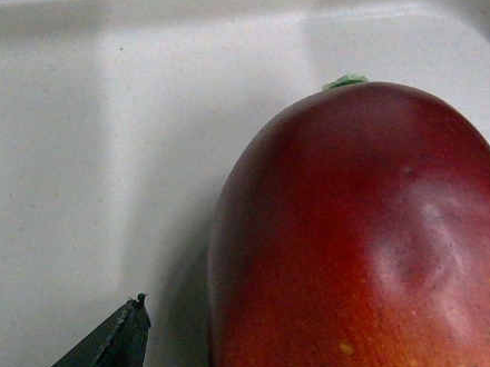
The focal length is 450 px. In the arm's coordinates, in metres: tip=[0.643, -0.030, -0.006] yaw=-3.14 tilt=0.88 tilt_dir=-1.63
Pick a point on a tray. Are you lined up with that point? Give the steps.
Tray: at (64, 148)
Spot straight below the gripper: (326, 303)
Gap right in the image ≈ -0.065 m
Gap up in the image ≈ 0.042 m
Image right, in the arm's axes = (cos(yaw), sin(yaw)) = (cos(-3.14), sin(-3.14)) = (-1.000, -0.002)
Image up, in the arm's axes = (-sin(yaw), cos(yaw)) = (0.002, -1.000)
Move = gap right · image right + gap up · image up = -0.065 · (-1.000, -0.002) + 0.042 · (0.002, -1.000) = (0.065, -0.042) m
New position = tip + move = (0.643, -0.030) + (0.065, -0.042) = (0.708, -0.072) m
Length of the move = √(0.065² + (-0.042)²) = 0.077 m
Lined up (within 0.02 m)? 0.077 ≥ 0.02, so no
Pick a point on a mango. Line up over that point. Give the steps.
Mango: at (409, 295)
Spot straight below the gripper: (326, 303)
Gap right in the image ≈ 0.006 m
Gap up in the image ≈ -0.003 m
Image right, in the arm's axes = (cos(yaw), sin(yaw)) = (cos(-3.14), sin(-3.14)) = (-1.000, -0.002)
Image up, in the arm's axes = (-sin(yaw), cos(yaw)) = (0.002, -1.000)
Move = gap right · image right + gap up · image up = 0.006 · (-1.000, -0.002) + (-0.003) · (0.002, -1.000) = (-0.006, 0.003) m
New position = tip + move = (0.643, -0.030) + (-0.006, 0.003) = (0.637, -0.027) m
Length of the move = √((-0.006)² + 0.003²) = 0.007 m
Lined up before the move (within 0.02 m)? 0.007 < 0.02, so yes
